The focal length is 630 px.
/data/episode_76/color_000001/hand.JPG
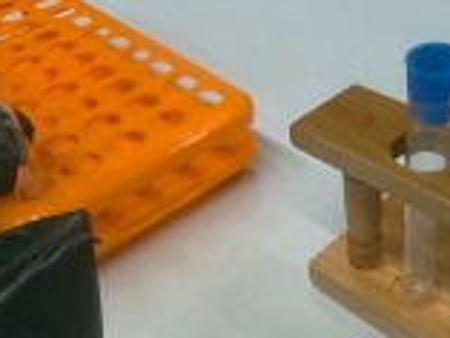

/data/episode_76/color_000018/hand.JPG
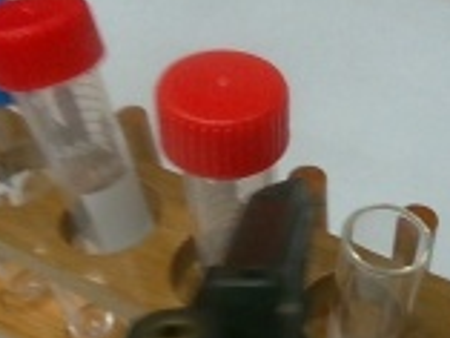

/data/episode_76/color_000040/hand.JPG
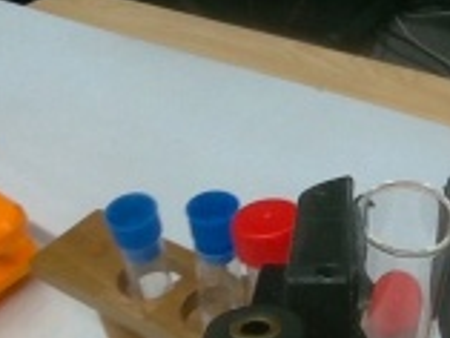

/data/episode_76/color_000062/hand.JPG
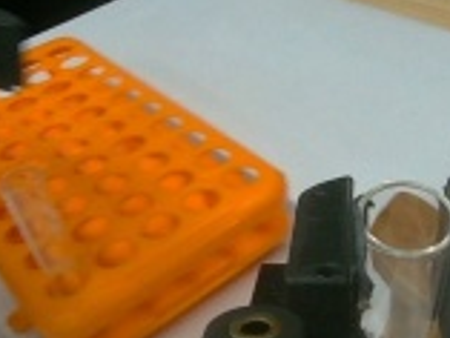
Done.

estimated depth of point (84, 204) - 31.4 cm
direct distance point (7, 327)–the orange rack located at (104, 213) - 8.0 cm
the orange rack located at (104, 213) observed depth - 29.9 cm
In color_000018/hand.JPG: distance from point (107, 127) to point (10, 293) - 11.7 cm
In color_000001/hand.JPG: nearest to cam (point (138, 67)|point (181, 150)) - point (181, 150)
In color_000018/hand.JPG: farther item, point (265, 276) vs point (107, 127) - point (107, 127)
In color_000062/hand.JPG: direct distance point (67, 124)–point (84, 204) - 7.2 cm
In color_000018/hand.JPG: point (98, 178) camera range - 13.3 cm
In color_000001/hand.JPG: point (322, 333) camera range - 24.6 cm
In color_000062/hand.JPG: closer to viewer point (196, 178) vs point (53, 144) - point (196, 178)
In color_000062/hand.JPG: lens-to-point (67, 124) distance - 36.9 cm
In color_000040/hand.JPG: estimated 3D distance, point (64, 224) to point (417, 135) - 23.6 cm
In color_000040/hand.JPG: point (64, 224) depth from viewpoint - 39.4 cm
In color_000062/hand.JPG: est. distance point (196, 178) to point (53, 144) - 9.2 cm
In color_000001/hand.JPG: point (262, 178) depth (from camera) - 33.1 cm
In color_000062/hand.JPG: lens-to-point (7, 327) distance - 32.3 cm
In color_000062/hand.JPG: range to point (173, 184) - 31.6 cm
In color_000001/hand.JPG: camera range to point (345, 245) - 26.0 cm
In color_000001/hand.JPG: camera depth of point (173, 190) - 30.3 cm
